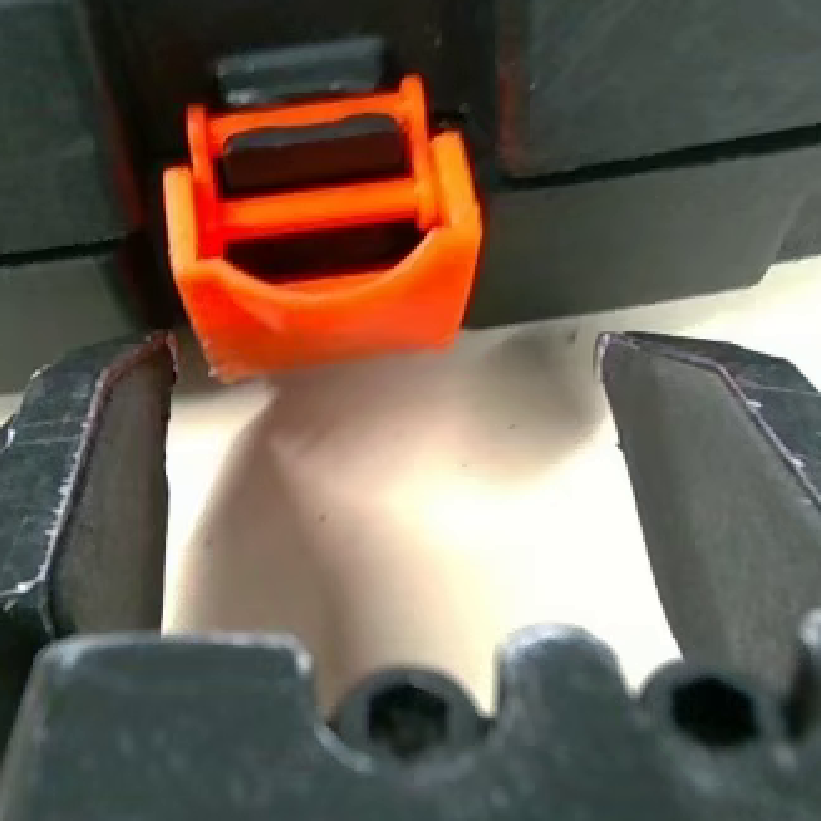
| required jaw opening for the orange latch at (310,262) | 2.8 cm |
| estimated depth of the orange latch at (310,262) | 9.8 cm |
